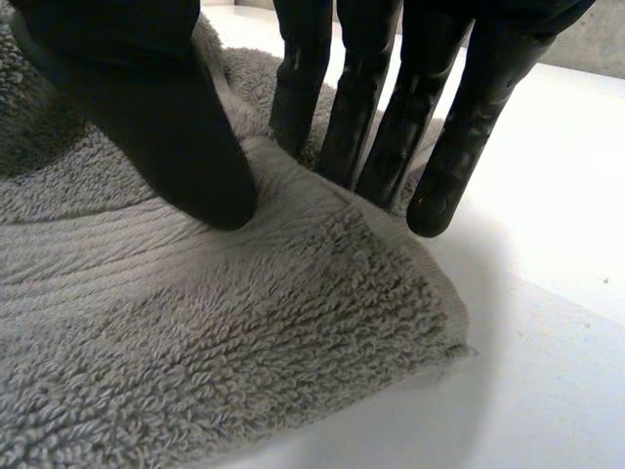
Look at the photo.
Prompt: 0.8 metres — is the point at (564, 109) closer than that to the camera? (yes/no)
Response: yes

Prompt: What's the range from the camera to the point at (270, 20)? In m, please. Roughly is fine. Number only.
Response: 0.71

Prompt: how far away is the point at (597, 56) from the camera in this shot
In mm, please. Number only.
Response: 519

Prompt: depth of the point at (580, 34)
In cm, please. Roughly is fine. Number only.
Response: 52

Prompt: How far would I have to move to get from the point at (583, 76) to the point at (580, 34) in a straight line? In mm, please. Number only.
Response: 77

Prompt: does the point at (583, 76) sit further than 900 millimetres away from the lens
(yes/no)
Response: no

